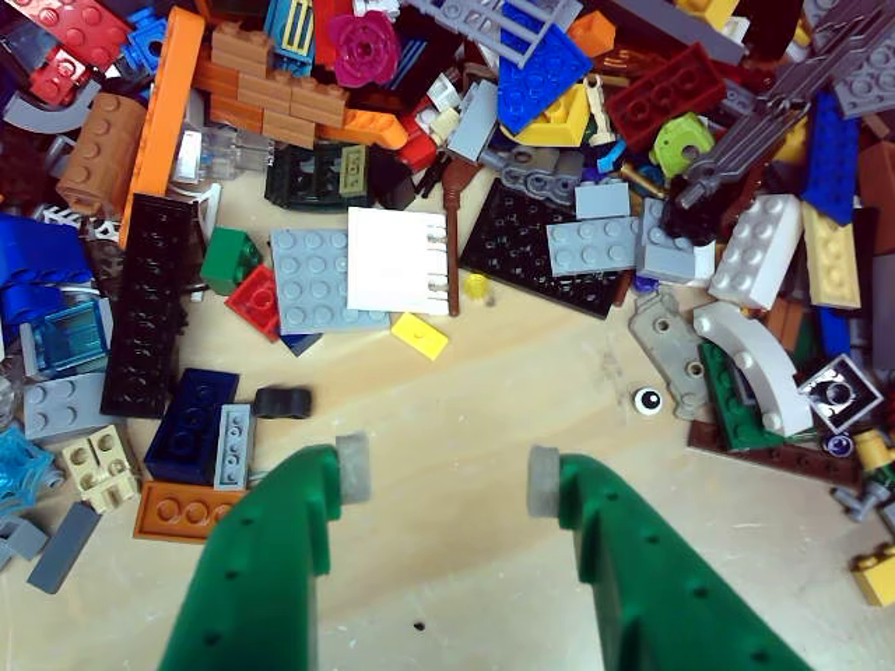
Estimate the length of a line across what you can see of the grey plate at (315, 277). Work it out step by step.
Physical span ≈ 4.0 cm
Opposite edges: (326, 229), (334, 331)
Span in the image = √((334 − 326)² + (331 − 229)²) = 102 px
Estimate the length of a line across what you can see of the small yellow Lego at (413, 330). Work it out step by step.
Physical span ≈ 2.2 cm
Opposite edges: (395, 319), (442, 349)
Span in the image = √((442 − 395)² + (349 − 319)²) = 56 px
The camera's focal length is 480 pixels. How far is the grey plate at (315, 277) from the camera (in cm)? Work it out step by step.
Depth = focal length × physical span / span in the image = 480 × 4.0 / 102 = 18.8 cm
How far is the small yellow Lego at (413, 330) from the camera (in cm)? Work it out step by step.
Depth = focal length × physical span / span in the image = 480 × 2.2 / 56 = 18.9 cm
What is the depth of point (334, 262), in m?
0.19
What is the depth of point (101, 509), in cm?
18.1
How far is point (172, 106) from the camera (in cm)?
18.4
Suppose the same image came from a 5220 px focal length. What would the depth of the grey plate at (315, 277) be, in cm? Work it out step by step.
Depth = focal length × physical span / span in the image = 5220 × 4.0 / 102 = 204.7 cm
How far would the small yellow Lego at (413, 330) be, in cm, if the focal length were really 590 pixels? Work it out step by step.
Depth = focal length × physical span / span in the image = 590 × 2.2 / 56 = 23.2 cm
